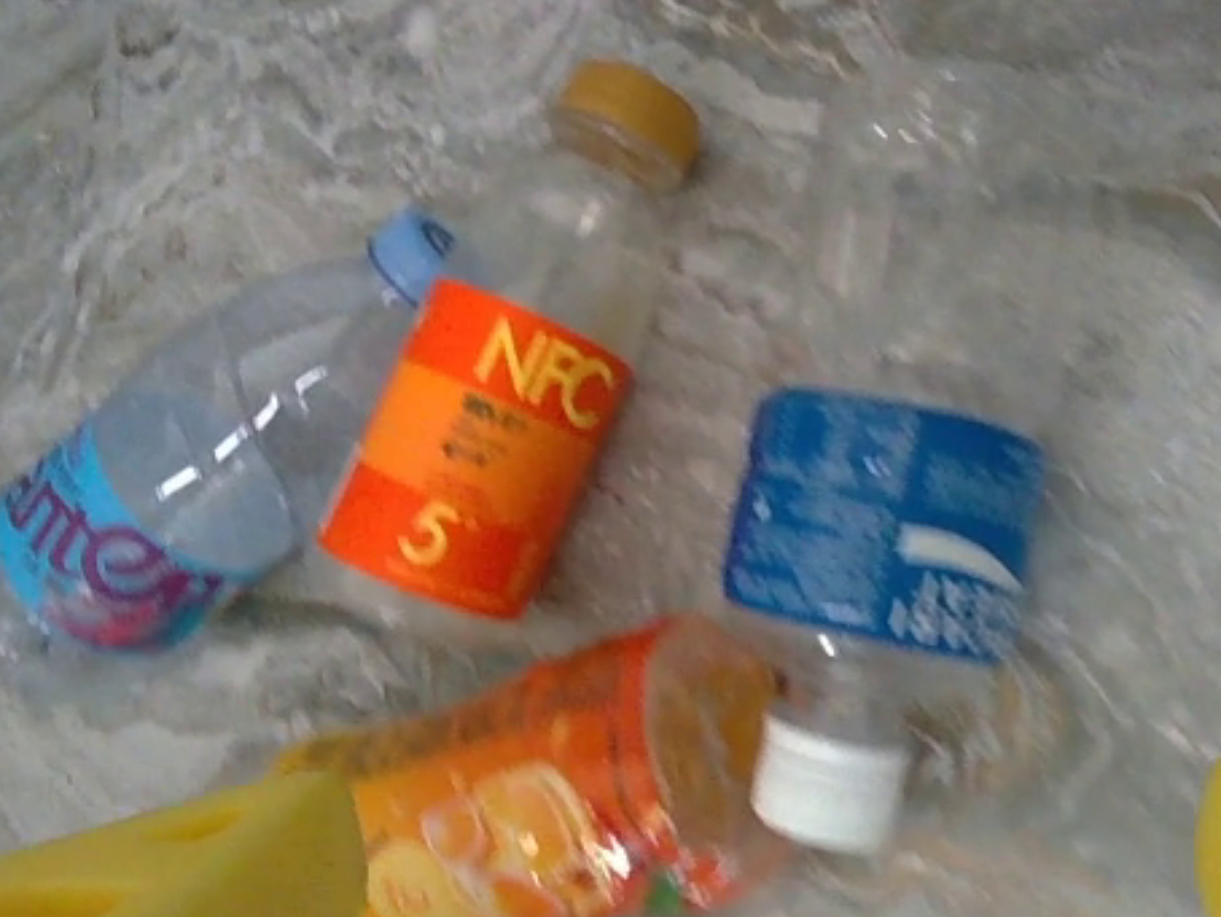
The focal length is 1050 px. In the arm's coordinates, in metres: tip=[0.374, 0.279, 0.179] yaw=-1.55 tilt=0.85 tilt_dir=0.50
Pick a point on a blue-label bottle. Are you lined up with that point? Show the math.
Blue-label bottle: pixel (883, 528)
Spot straight below the gripper: (1124, 761)
Error right in the image ≈ -0.027 m
Error up in the image ≈ 0.045 m
Image right, in the arm's axes = (cos(yaw), sin(yaw)) = (cos(-1.55), sin(-1.55)) = (0.021, -1.000)
Image up, in the arm's axes = (-sin(yaw), cos(yaw)) = (1.000, 0.021)
Move = error right × image right + error up × image up = -0.027 × (0.021, -1.000) + 0.045 × (1.000, 0.021) = (0.044, 0.028) m
New position = tip + move = (0.374, 0.279) + (0.044, 0.028) = (0.418, 0.307) m
Distance to move = √(0.044² + 0.028²) = 0.052 m
Lined up (within 0.02 m)? 0.052 ≥ 0.02, so no
